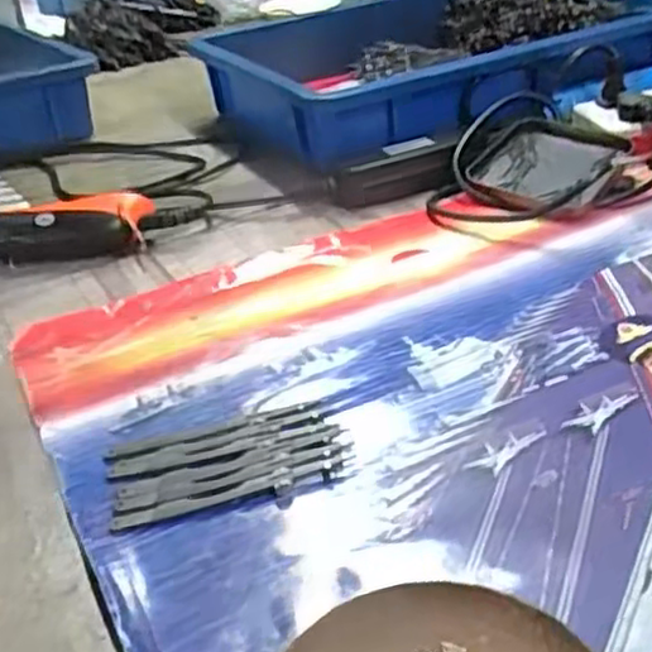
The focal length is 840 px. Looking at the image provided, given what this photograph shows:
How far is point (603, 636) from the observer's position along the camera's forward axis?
0.30 m

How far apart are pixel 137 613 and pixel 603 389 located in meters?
0.24

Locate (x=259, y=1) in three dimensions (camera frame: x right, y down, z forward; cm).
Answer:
(-9.7, -47.9, 125.6)

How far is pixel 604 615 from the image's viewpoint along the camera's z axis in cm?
30.8

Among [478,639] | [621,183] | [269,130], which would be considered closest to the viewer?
[478,639]

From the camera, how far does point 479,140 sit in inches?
25.70

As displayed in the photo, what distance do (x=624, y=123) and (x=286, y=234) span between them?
28.6 cm

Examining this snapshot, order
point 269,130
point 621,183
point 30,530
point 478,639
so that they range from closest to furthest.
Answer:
point 478,639, point 30,530, point 621,183, point 269,130

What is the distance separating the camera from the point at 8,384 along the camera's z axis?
0.50 metres

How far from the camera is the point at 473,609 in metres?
0.30

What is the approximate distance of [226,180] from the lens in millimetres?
737

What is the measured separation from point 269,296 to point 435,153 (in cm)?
18.9

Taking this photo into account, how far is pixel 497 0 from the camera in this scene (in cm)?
85.0

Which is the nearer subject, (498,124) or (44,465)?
(44,465)

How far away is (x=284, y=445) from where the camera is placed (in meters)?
0.41

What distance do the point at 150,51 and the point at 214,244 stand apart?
587 mm

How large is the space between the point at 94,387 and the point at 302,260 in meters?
0.17

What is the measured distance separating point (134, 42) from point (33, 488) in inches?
33.07

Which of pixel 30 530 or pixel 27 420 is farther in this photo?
pixel 27 420

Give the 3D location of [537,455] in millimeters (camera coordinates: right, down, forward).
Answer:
(98, 60, 386)

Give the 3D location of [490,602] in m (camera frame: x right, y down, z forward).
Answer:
(0.060, 0.101, 0.306)

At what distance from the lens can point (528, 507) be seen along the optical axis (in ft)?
1.18

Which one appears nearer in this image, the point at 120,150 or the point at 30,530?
the point at 30,530
